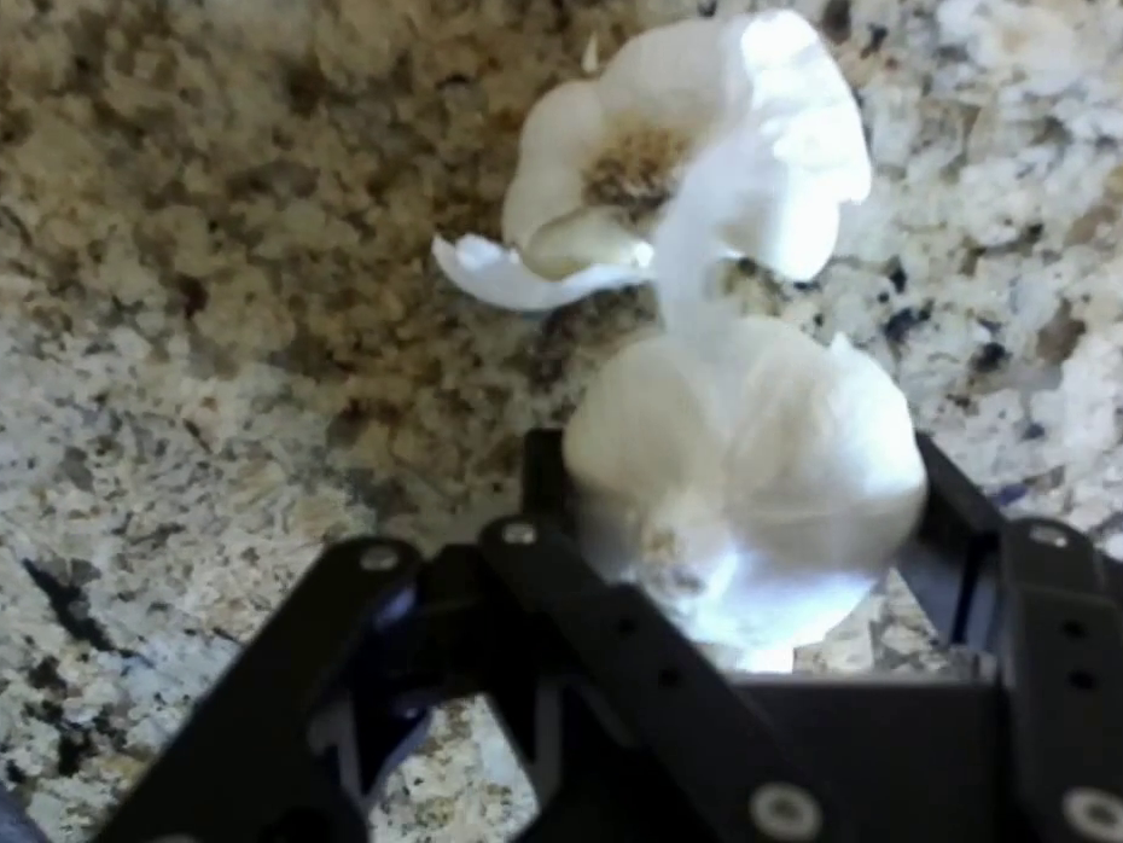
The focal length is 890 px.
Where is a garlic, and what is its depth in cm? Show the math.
Position in the image: (740, 454)
Opposite edges: (653, 237), (809, 642)
Size in the image = sqrt((809 - 653)^2 + (642 - 237)^2) = 434 px
Real size: about 6.9 cm
Depth = focal length * real size / size in the image = 890 * 6.9 / 434 = 14.1 cm
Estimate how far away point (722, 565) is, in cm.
13.3
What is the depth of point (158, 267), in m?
0.173
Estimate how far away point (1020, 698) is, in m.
0.084
